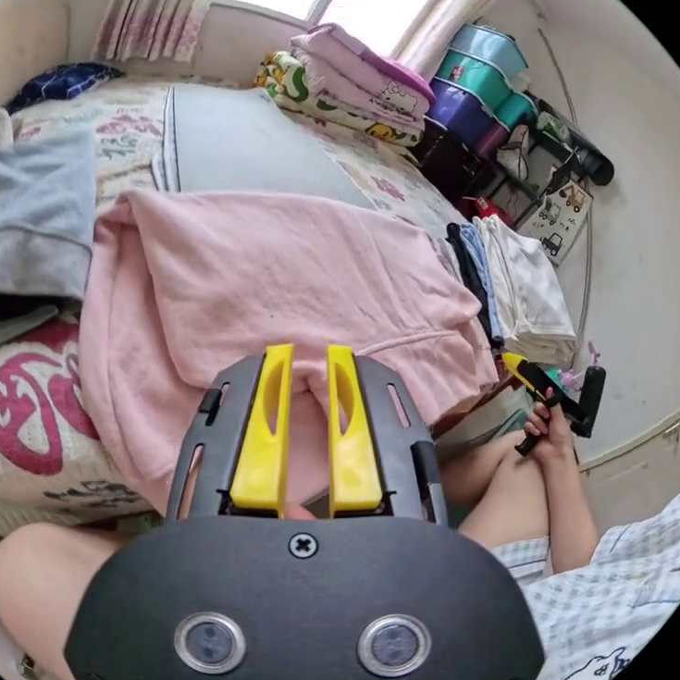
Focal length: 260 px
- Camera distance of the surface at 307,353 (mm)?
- 326 millimeters
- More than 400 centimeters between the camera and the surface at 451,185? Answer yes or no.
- No
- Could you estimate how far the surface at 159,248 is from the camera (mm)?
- 279 millimeters
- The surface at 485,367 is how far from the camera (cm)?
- 62.4 centimeters
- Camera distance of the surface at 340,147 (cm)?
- 114.3 centimeters
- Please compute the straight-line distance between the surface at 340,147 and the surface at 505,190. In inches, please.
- 96.9 inches
